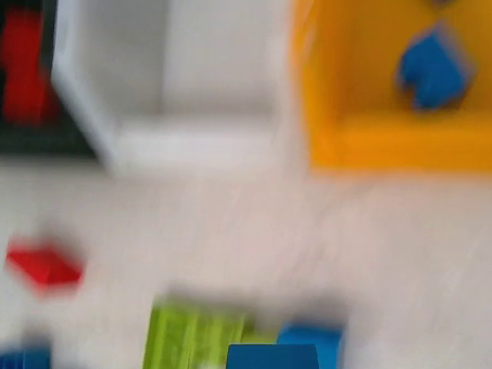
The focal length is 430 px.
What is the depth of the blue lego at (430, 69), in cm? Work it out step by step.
Actual size ≈ 3.2 cm
Edge pixels: (413, 45), (452, 100)
Size in pixels = √((452 - 413)² + (100 - 45)²) = 67 px
Depth = focal length · actual size / size in pixels = 430 · 3.2 / 67 = 20.5 cm
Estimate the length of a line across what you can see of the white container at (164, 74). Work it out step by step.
Actual size ≈ 11.9 cm
Edge pixels: (53, 73), (275, 73)
Size in pixels = 275 - 53 = 222 px
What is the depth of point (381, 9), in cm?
23.1
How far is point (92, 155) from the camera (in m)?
0.254
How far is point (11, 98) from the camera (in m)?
0.286
